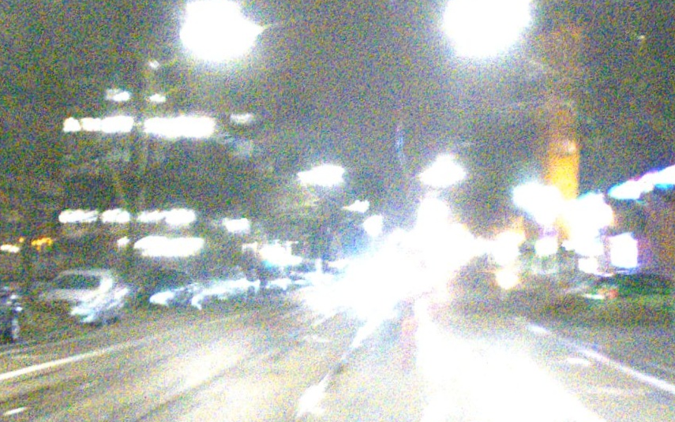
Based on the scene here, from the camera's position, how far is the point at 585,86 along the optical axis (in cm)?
3864

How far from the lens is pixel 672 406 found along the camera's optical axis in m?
15.1

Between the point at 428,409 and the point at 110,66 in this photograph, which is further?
the point at 110,66

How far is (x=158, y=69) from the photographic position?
39629mm

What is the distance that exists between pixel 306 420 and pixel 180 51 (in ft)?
87.0

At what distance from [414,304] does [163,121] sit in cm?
4020

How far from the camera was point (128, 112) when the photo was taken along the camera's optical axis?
140 feet

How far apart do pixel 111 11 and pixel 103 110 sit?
481 centimetres

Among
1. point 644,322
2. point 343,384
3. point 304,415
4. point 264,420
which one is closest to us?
point 264,420

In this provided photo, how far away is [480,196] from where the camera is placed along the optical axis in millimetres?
65444

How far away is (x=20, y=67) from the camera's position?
31674mm

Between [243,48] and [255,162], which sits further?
[255,162]

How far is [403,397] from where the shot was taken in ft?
51.7

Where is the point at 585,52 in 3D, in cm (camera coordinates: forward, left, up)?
(3882, -761, 464)

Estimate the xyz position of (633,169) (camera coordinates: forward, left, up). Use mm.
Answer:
(45367, -10656, 1462)

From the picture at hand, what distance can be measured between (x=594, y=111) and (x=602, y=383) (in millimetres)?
19632

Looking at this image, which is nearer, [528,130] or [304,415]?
[304,415]

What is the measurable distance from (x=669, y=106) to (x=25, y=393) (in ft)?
82.1

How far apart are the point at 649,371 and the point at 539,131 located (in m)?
26.3

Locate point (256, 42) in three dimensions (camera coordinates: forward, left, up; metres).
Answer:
(43.44, 2.71, 5.39)

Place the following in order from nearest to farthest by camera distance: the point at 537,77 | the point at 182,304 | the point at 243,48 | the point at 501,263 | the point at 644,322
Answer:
the point at 644,322 → the point at 537,77 → the point at 243,48 → the point at 182,304 → the point at 501,263

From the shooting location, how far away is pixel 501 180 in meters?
65.3

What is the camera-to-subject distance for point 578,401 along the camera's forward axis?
15.8 metres
